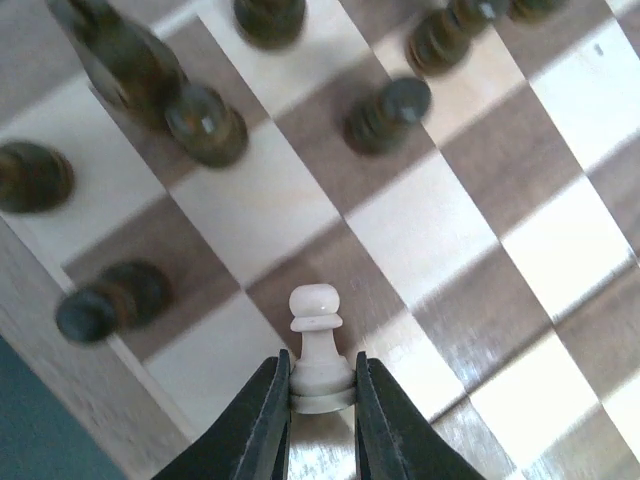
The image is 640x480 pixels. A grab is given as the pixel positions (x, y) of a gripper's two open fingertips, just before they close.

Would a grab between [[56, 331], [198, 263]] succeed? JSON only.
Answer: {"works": true}

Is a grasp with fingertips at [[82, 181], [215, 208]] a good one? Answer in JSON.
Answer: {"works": false, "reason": "misses"}

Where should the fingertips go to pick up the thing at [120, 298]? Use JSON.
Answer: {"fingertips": [[51, 300], [201, 294]]}

